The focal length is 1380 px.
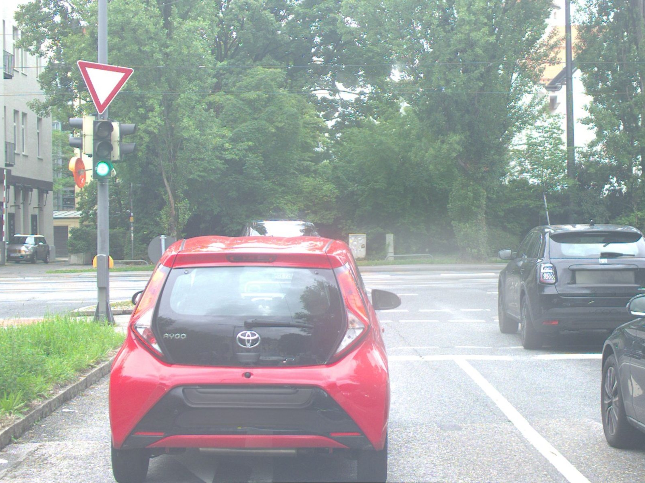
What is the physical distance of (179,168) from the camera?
51.6 meters

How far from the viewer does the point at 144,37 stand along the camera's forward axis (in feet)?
169

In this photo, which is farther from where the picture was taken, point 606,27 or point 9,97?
point 9,97

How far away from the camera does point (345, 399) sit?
7.47 metres

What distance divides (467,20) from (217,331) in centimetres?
4535

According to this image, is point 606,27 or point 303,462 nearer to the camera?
point 303,462

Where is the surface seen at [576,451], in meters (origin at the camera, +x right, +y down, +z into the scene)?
(1.74, 1.44, 9.47)

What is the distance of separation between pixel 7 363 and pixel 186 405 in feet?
10.8

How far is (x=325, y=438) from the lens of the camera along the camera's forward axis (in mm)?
7450

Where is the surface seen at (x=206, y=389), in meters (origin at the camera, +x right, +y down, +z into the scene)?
(-0.63, 0.80, 7.52)

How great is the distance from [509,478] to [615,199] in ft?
168

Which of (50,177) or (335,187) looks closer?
(335,187)

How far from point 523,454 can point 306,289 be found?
2.55 m

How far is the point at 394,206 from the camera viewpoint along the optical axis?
58415mm

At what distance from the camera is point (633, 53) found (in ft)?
194

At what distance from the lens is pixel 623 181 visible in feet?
196

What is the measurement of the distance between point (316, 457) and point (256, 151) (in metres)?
50.1

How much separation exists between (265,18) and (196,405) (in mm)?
60822

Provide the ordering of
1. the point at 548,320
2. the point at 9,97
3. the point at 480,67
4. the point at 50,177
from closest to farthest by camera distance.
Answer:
the point at 548,320 → the point at 480,67 → the point at 9,97 → the point at 50,177

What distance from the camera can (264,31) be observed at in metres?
66.9

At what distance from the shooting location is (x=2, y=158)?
63.1 meters

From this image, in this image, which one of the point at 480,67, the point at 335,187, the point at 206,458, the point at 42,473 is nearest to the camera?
the point at 206,458

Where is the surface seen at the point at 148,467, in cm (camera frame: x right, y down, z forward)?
(-96, 125, 767)
